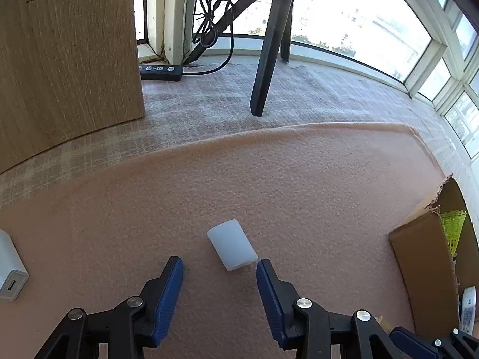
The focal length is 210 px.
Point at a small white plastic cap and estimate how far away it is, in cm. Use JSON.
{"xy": [232, 250], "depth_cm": 12.2}
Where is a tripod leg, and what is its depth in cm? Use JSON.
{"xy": [266, 62], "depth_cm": 16.5}
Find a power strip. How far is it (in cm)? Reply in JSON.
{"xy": [161, 72], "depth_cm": 20.5}
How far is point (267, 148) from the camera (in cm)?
17.5
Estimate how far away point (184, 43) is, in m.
0.202
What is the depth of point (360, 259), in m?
0.141
